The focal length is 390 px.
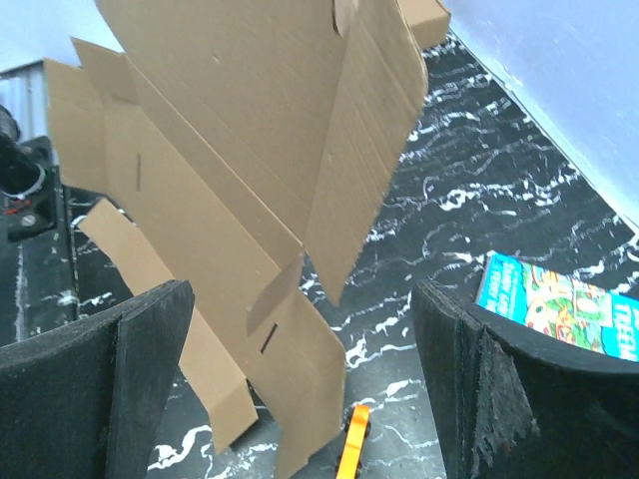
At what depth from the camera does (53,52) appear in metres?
0.754

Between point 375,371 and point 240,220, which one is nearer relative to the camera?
point 240,220

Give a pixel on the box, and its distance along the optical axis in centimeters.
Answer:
(250, 150), 25.8 centimeters

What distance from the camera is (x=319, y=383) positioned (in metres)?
0.330

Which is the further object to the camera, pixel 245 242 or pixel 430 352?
pixel 245 242

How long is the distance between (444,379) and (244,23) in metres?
0.190

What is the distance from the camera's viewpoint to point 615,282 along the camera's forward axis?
46.7 cm

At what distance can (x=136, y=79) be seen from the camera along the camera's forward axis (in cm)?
36.2

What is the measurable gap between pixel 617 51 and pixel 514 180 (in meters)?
0.183

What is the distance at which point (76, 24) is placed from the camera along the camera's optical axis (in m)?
0.726

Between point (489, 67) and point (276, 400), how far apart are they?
2.019ft

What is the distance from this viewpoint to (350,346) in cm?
45.9

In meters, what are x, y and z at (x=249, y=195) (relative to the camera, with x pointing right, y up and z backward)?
(-0.053, 0.036, -0.293)

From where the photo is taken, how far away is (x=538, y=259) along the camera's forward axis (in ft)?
1.602

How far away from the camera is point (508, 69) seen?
633 mm

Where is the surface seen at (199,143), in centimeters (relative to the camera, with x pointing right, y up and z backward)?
(-9.9, 8.2, -32.0)

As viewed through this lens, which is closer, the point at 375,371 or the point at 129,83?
the point at 129,83

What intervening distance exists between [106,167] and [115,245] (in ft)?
0.342
